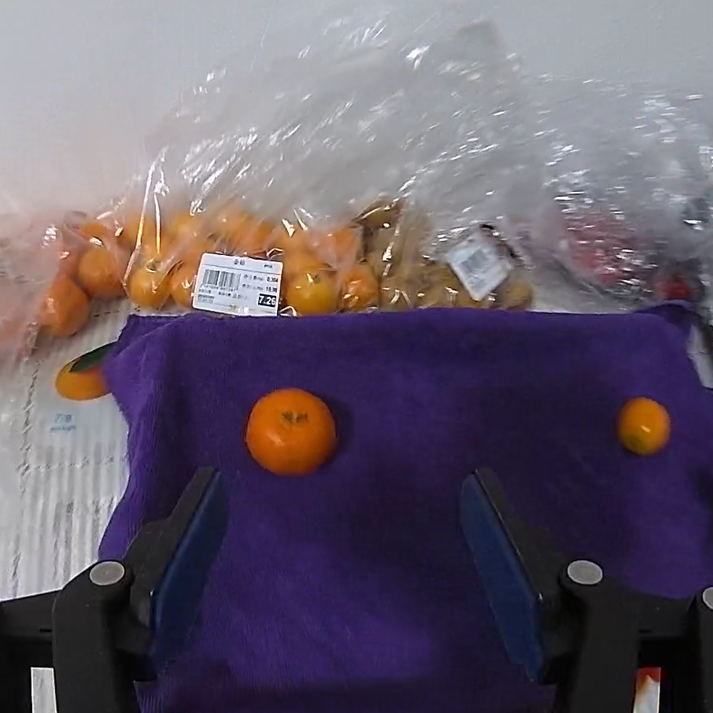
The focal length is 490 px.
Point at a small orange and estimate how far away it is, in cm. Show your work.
Pixel: (290, 434)
Opposite edges: (245, 431), (335, 431)
Apparent size = 335 - 245 = 90 px
True size ≈ 4.2 cm
Distance = focal length · true size / apparent size = 490 · 4.2 / 90 = 22.9 cm
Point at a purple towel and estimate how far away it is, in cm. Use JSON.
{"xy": [346, 619], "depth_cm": 19.3}
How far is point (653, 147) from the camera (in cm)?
25.3
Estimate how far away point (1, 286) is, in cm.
23.5
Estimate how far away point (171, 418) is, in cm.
22.8
